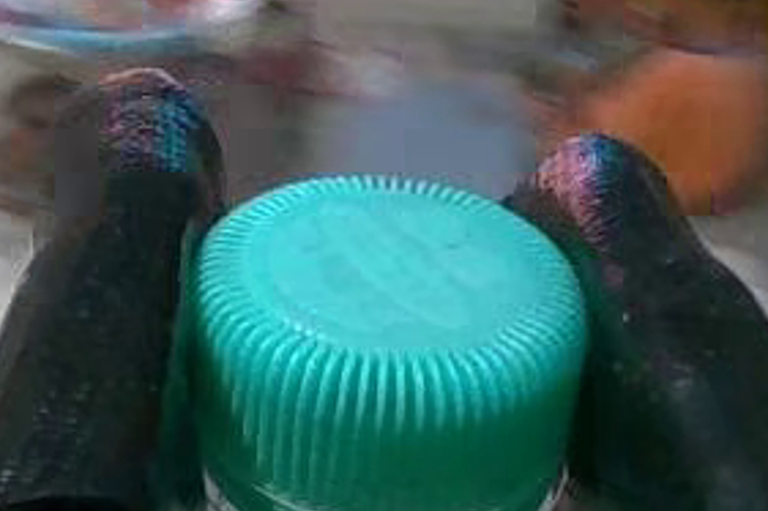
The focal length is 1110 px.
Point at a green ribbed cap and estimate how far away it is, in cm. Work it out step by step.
Position in the image: (392, 323)
Opposite edges: (200, 373), (578, 373)
Span in the image = 578 - 200 = 378 px
Real span: about 2.5 cm
Distance = focal length * real span / span in the image = 1110 * 2.5 / 378 = 7.3 cm
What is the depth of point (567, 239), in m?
0.082
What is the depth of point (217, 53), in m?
1.238
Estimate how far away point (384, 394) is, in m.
0.067
